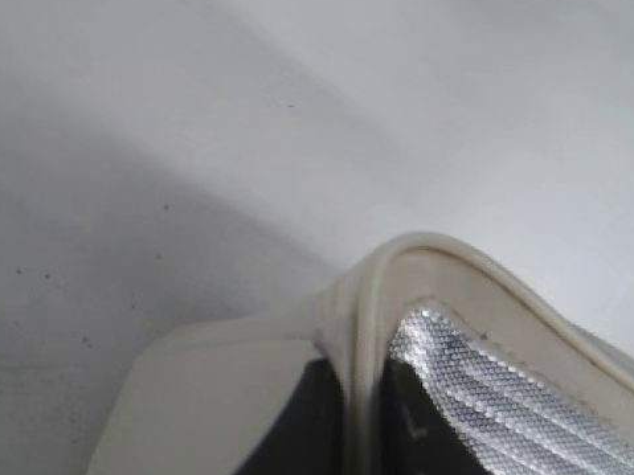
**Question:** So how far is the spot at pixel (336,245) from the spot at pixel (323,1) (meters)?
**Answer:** Around 0.125 m.

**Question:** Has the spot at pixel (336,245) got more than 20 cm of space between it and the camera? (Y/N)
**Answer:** Y

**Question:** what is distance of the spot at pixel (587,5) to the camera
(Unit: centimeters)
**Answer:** Roughly 42.2 cm from the viewpoint.

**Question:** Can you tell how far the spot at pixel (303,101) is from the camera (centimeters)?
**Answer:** Maybe 30.2 cm.

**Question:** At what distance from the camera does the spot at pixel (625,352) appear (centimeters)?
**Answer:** 35.0 cm.

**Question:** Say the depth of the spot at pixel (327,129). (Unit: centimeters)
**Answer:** 30.3 cm, roughly.

